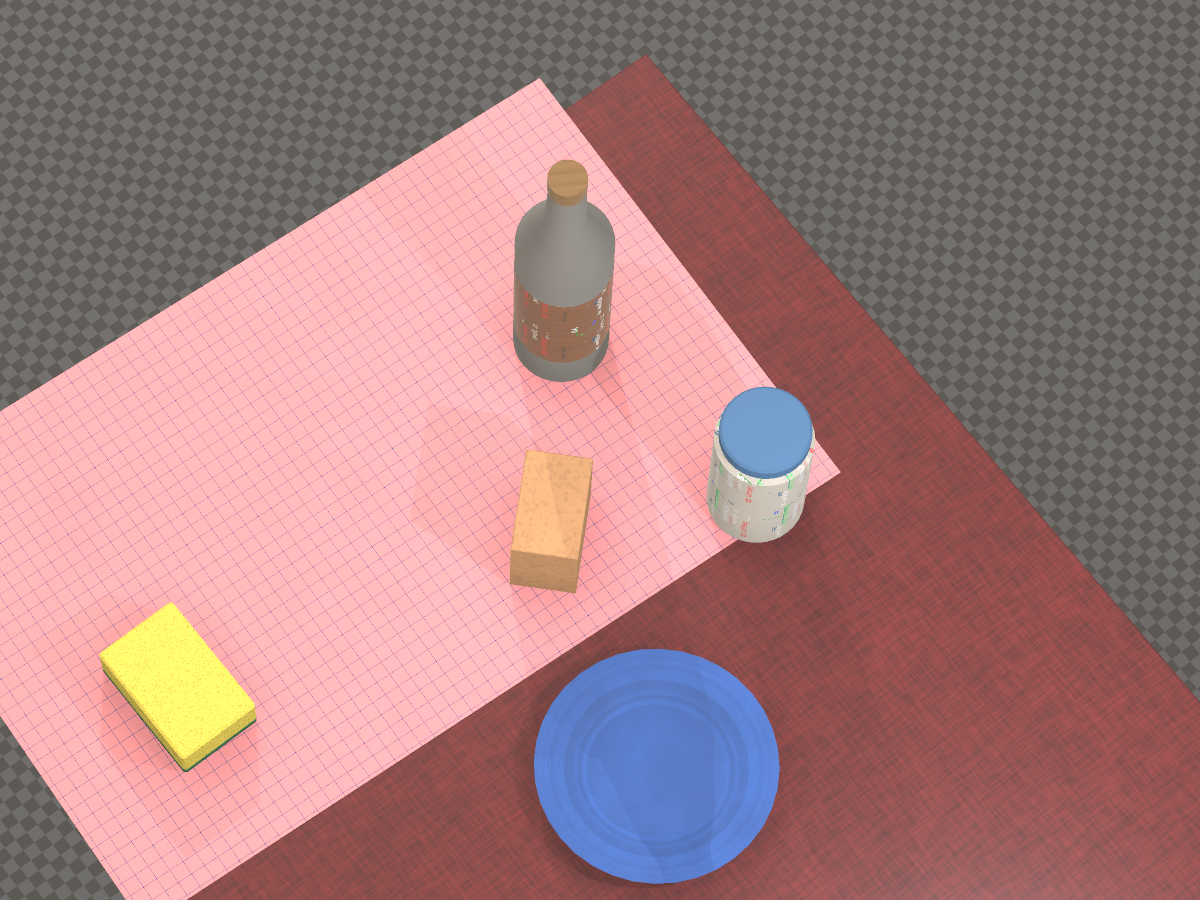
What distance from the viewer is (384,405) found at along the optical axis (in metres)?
3.633

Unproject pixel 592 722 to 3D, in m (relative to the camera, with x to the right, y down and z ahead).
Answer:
(-0.006, 0.208, 3.534)

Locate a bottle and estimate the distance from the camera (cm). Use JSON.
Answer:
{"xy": [563, 279], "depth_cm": 346.4}

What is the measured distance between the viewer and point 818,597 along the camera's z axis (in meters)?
3.584

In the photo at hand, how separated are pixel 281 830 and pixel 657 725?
298 mm

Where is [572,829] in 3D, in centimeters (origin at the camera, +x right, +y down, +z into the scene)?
(-2.1, 28.7, 349.5)

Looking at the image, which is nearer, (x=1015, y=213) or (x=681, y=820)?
(x=681, y=820)

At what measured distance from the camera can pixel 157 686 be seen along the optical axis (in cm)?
350.5

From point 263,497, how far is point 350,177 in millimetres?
847

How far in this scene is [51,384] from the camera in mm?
3633

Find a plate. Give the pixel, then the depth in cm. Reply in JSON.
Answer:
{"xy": [656, 766], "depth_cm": 352.7}

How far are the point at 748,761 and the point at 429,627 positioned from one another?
268mm

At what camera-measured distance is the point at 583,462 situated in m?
3.535

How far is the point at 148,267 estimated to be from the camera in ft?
14.292

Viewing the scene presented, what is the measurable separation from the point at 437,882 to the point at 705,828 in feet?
0.679

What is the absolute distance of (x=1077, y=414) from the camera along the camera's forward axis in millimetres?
4325

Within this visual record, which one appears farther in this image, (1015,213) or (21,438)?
(1015,213)

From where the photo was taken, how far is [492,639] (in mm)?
3564
